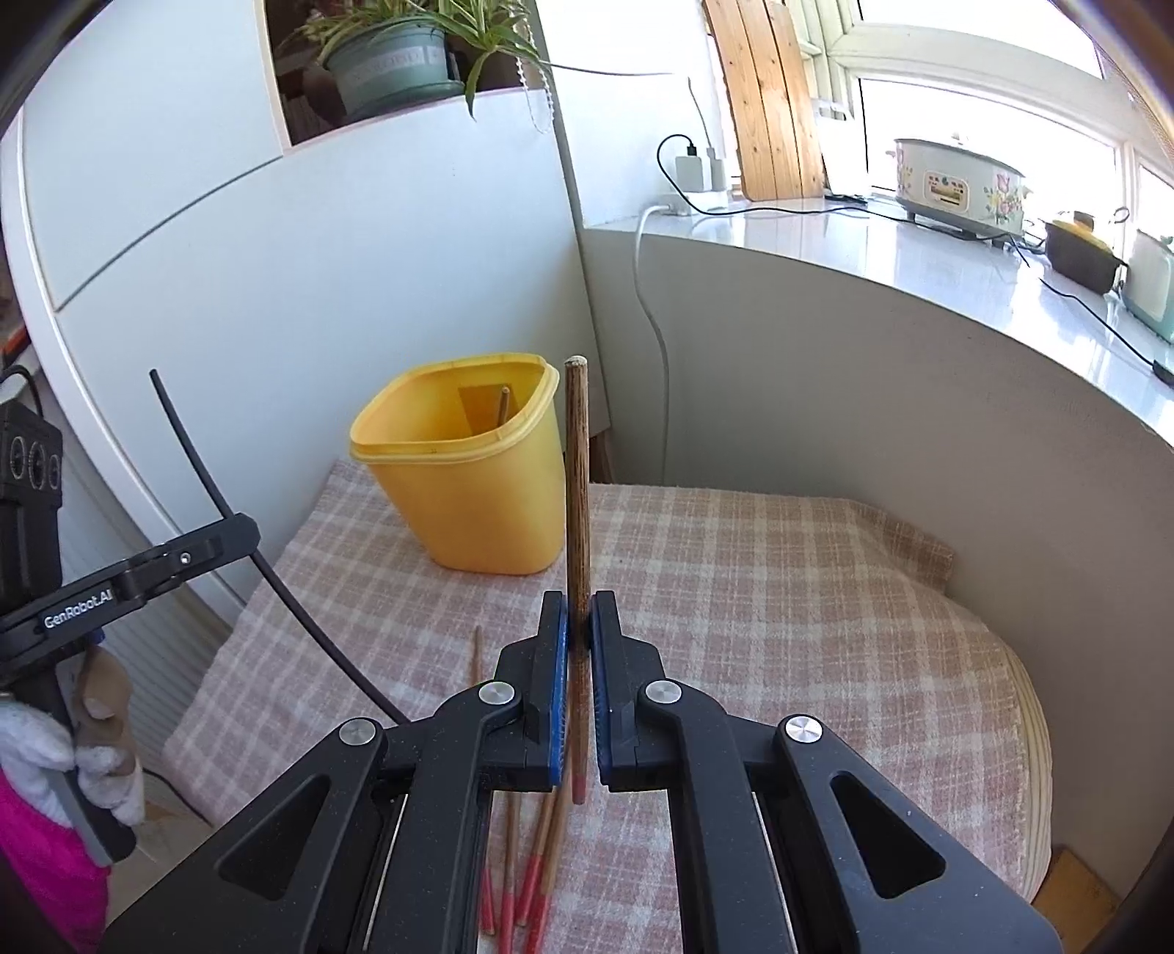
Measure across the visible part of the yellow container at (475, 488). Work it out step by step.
Actual size ≈ 16.7 cm
Opposite edges: (451, 361), (464, 569)
Size in the image = √((464 - 451)² + (569 - 361)²) = 208 px
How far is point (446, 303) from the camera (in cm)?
47.5
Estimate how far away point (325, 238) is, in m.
0.357
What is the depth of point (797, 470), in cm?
41.1
